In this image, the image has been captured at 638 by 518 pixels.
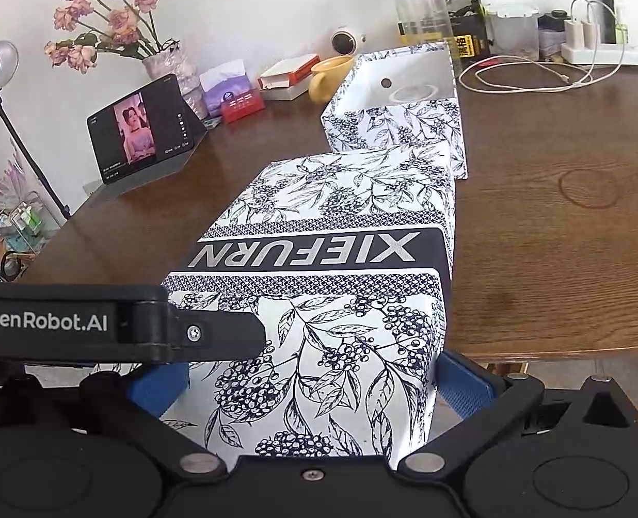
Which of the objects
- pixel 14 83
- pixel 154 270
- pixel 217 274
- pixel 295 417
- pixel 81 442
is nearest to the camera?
pixel 81 442

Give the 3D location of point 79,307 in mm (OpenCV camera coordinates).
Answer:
(-49, 10, 67)

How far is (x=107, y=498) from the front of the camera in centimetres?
4.2

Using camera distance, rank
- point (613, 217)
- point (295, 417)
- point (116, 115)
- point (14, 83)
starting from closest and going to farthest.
point (295, 417)
point (613, 217)
point (116, 115)
point (14, 83)

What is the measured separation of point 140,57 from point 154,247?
2.159 ft

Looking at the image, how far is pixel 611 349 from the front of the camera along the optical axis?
21.5 cm

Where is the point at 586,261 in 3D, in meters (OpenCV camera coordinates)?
(0.233, 0.001, 0.276)

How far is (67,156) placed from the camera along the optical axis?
141.4 centimetres

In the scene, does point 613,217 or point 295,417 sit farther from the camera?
point 613,217

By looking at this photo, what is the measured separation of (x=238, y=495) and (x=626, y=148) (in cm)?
53.9

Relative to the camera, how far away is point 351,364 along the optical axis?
119 mm

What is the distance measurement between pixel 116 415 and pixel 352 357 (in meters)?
0.076

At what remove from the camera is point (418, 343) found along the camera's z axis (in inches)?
4.73

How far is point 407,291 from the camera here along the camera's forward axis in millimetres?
139

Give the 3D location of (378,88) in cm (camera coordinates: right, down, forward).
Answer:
(10.3, -29.7, 61.6)

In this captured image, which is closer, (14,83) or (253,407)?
(253,407)

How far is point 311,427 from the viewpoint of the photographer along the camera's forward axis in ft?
0.354

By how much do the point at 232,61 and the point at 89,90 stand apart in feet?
2.142

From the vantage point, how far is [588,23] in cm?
50.7

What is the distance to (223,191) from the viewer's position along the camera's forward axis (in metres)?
0.588

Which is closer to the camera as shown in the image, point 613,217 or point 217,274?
point 217,274

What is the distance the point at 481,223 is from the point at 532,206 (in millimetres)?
61

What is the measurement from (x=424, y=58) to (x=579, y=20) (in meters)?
0.374
